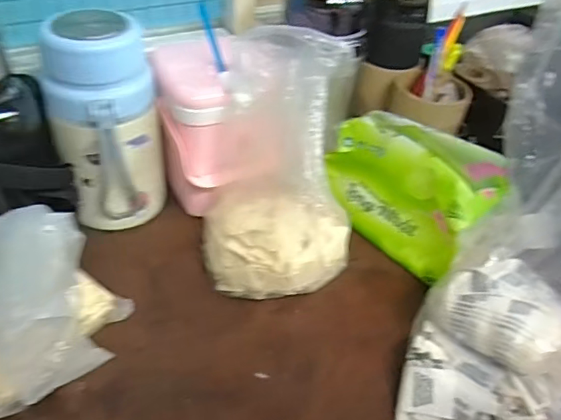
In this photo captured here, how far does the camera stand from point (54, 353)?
330 mm

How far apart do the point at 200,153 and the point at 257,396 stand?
8.87 inches

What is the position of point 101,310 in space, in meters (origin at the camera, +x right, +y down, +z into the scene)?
(-0.146, 0.083, 0.423)

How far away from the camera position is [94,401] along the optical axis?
0.39 meters

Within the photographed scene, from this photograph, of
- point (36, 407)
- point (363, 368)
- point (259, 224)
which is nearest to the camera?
point (36, 407)

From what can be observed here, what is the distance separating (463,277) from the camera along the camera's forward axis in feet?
1.40

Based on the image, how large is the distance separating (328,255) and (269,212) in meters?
0.07

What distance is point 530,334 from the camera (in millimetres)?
381

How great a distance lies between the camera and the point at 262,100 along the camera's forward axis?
0.46 meters

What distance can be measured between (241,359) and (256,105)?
21.9cm

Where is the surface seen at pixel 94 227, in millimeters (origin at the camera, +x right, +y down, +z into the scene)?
(-182, 17, 505)

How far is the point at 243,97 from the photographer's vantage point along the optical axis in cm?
45.5

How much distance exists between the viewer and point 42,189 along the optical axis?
0.43 metres

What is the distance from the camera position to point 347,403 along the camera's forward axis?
397 millimetres

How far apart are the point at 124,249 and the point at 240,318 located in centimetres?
13.9

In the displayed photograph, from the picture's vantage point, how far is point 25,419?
1.219 feet

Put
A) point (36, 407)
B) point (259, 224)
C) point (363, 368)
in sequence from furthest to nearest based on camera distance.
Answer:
point (259, 224) > point (363, 368) > point (36, 407)

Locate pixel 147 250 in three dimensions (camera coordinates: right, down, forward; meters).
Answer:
(-0.131, 0.040, 0.510)

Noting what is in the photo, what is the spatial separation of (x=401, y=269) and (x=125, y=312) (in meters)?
0.26

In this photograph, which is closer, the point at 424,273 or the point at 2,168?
the point at 2,168

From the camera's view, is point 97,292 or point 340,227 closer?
point 97,292

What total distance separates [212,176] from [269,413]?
22.2 centimetres

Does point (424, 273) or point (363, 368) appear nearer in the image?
point (363, 368)
